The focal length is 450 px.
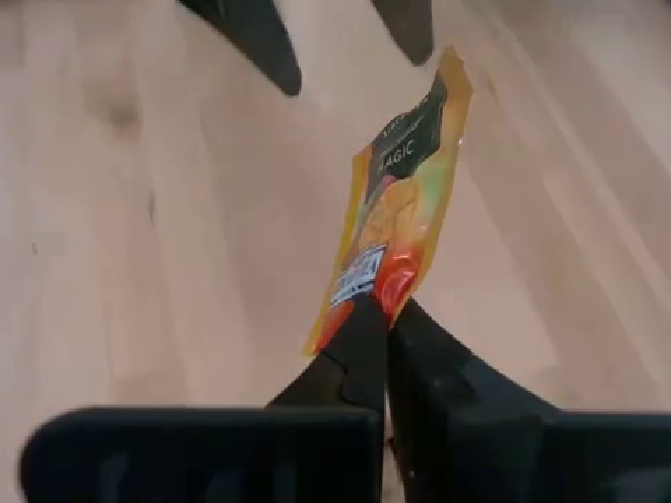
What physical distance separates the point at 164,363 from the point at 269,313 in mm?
75

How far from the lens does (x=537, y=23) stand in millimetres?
405

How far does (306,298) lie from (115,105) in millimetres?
241

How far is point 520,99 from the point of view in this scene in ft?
1.22

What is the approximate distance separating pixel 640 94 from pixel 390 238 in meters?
0.37

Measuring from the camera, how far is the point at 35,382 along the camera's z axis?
0.30 meters

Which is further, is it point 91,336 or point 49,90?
point 49,90

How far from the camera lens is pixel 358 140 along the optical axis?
36.3 cm

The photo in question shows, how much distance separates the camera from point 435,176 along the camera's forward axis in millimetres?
110

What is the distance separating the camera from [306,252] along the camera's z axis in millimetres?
327

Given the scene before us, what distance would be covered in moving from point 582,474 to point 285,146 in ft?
1.14

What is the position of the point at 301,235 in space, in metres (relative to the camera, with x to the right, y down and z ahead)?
(-0.025, -0.012, 0.333)

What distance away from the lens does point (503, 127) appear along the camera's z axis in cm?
36.3

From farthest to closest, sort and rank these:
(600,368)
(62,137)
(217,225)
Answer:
(62,137), (217,225), (600,368)

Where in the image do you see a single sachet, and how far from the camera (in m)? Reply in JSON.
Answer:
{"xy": [393, 210], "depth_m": 0.116}

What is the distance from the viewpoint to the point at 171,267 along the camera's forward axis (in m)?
0.33

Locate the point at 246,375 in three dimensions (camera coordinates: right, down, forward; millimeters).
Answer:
(-57, 80, 295)

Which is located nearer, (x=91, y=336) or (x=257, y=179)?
(x=91, y=336)
